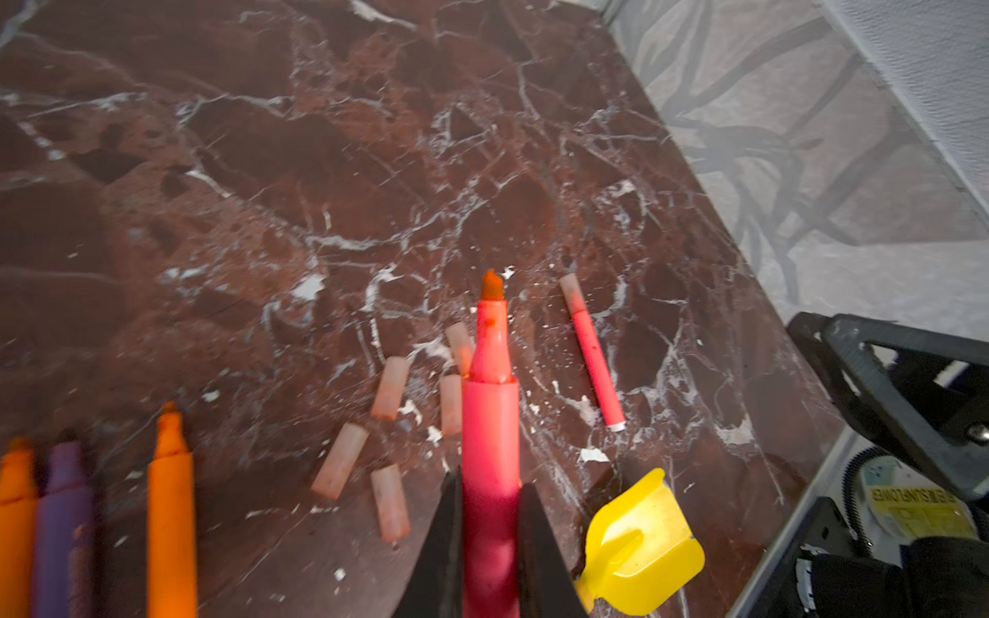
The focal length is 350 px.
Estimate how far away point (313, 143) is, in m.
0.272
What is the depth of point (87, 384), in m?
0.170
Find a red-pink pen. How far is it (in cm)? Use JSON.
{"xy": [599, 372], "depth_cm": 29.8}
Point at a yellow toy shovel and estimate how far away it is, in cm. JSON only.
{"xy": [644, 548], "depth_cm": 25.6}
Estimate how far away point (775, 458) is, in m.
0.375
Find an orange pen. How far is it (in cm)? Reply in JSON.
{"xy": [170, 458], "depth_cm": 16.4}
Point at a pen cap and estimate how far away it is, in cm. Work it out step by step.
Position in the image: (568, 281)
Opposite edges: (566, 275), (578, 311)
Apparent size = √((578 - 566)² + (311 - 275)²) = 38 px
Real size ≈ 3.4 cm
Distance = focal length × real size / apparent size = 350 × 3.4 / 38 = 31.3 cm
